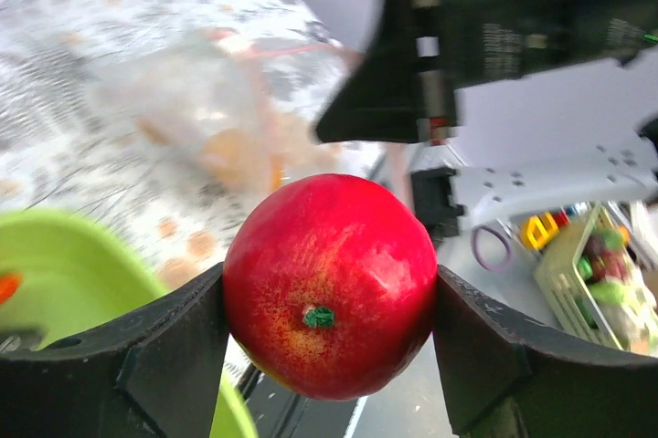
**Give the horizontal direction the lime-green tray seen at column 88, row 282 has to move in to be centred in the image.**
right

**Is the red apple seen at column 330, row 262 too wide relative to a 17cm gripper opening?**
No

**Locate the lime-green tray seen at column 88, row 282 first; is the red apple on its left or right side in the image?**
right

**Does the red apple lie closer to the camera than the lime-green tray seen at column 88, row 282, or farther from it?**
closer

